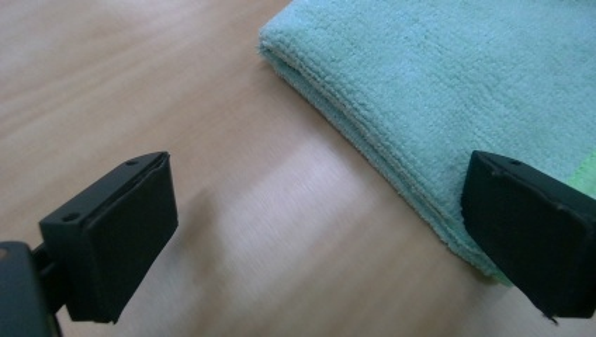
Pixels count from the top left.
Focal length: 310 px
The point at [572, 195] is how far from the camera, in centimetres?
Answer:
roughly 6.0 centimetres
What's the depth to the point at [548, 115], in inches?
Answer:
roughly 3.8 inches
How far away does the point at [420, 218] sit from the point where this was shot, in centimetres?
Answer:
roughly 10.2 centimetres
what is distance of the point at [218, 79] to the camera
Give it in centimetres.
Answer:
roughly 12.6 centimetres
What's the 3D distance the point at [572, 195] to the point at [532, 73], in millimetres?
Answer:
roughly 60 millimetres
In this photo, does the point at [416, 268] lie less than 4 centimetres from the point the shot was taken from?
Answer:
no
